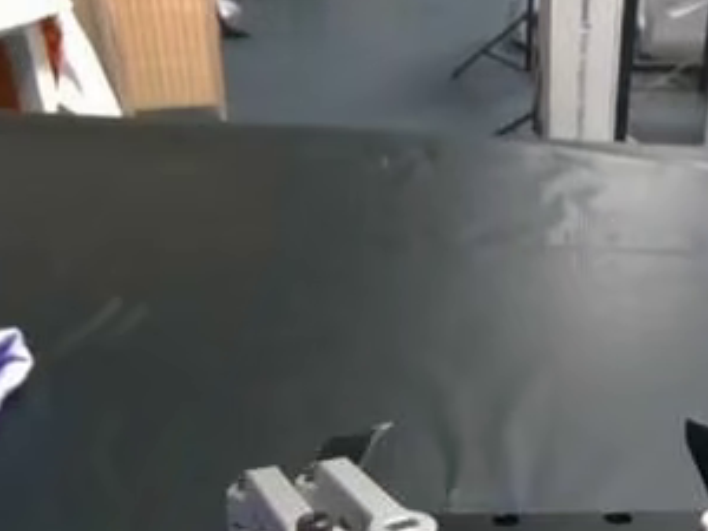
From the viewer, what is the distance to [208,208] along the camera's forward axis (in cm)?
50.5

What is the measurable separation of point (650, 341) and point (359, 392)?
0.138 m

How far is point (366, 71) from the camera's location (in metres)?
3.433

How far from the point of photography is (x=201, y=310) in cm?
40.8

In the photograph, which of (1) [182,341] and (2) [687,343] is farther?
(1) [182,341]

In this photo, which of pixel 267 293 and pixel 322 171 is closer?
pixel 267 293

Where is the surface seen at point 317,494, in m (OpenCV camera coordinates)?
(-0.008, 0.052, 0.182)

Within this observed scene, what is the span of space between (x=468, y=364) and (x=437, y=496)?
0.078 metres

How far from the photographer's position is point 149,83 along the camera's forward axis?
2672 mm

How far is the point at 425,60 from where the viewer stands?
354.3 centimetres

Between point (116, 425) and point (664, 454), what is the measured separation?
220 mm

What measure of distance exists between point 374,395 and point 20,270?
0.739 ft

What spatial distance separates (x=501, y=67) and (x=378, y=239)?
124.81 inches

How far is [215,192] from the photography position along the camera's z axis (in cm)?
52.4

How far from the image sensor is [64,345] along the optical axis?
39.2 centimetres

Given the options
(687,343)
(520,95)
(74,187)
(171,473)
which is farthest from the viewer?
(520,95)

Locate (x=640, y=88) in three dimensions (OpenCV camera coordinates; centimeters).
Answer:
(119.5, -74.4, 309.1)

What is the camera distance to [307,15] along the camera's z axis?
4370 mm

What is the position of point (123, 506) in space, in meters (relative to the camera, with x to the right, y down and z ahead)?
(-0.081, 0.087, 0.301)

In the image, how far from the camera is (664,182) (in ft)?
1.616

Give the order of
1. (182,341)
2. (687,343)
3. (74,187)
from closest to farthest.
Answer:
1. (687,343)
2. (182,341)
3. (74,187)

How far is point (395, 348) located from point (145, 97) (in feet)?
8.141

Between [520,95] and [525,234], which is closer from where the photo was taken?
[525,234]
